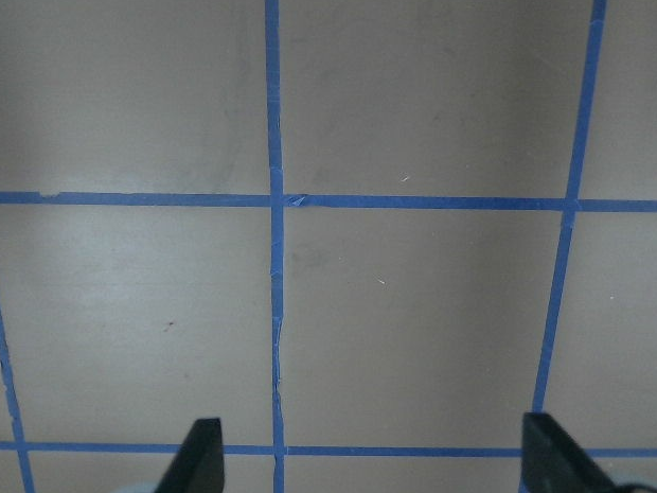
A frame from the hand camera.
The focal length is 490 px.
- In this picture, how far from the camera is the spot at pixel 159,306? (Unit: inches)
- 16.6 inches
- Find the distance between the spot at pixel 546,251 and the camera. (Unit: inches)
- 16.0 inches
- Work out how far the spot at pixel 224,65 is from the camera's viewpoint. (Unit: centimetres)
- 36.6 centimetres
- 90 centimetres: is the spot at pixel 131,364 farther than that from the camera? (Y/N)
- N
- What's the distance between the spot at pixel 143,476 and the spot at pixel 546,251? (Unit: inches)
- 16.7 inches
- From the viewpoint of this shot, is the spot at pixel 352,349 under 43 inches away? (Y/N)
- Y
